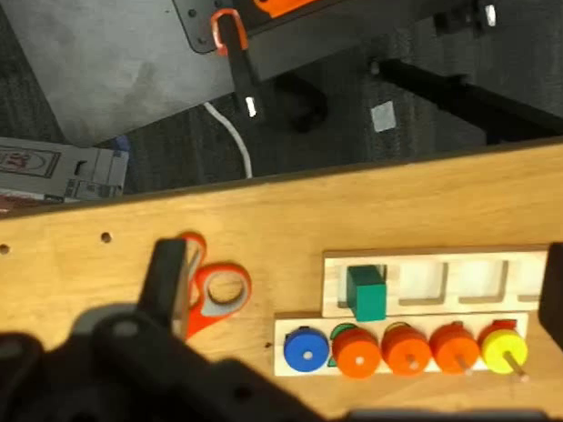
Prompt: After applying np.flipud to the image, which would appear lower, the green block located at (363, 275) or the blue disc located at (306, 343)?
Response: The green block.

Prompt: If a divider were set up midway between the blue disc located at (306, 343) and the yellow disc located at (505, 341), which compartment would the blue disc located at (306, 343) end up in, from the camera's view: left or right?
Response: Left.

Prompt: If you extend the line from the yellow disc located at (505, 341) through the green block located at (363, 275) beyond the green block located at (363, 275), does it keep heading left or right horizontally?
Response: Left.

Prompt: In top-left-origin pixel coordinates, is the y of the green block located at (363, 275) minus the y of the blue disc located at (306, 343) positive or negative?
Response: Negative.

